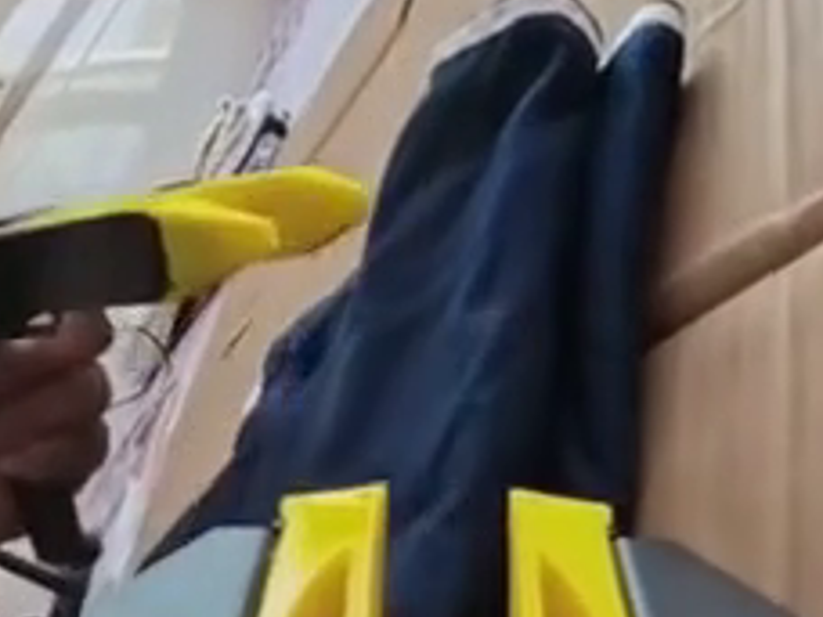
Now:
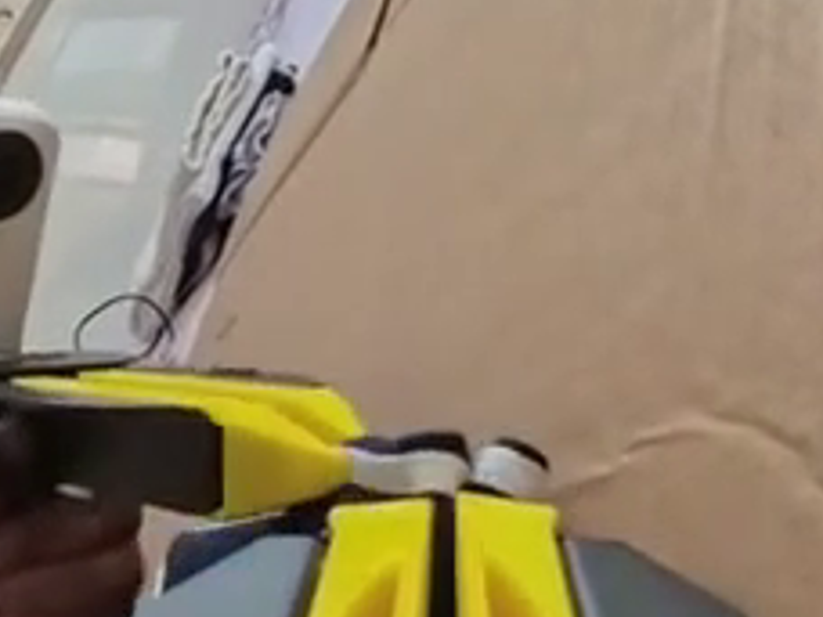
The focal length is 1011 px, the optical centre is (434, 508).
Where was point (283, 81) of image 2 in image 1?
[277, 124]
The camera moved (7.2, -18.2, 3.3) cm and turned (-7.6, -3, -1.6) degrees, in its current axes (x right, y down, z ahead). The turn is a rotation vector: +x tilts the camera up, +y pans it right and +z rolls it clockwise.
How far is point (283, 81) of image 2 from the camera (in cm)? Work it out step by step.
In image 1: (277, 124)
Lens distortion: too large to triangulate
Estimated depth ~ 142.4 cm
